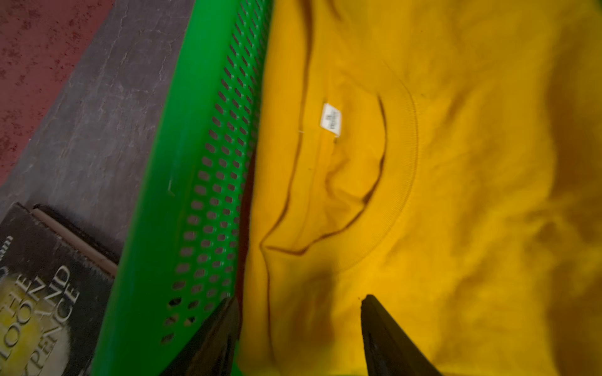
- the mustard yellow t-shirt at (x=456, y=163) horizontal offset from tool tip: right: 3.7 inches
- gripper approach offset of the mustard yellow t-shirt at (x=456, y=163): 2.1 inches
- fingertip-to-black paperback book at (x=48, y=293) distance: 9.2 inches
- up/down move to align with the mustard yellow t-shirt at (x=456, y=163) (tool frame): up: 1.7 inches
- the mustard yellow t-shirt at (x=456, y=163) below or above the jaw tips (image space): above
